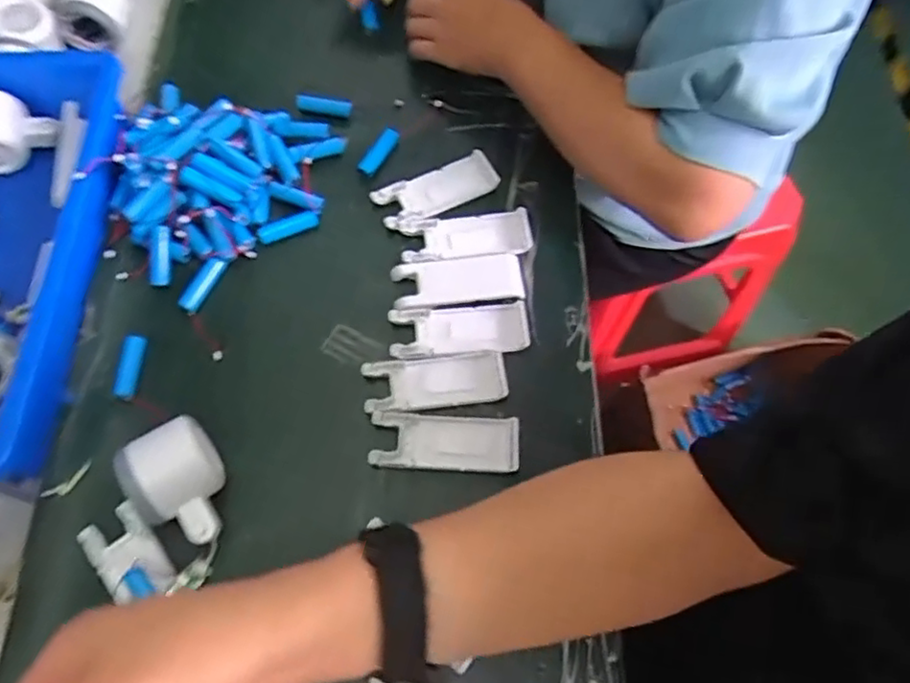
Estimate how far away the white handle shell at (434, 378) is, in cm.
48.5
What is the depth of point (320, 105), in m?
0.587
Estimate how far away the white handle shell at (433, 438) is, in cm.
46.7
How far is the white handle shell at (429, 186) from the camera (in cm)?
55.4
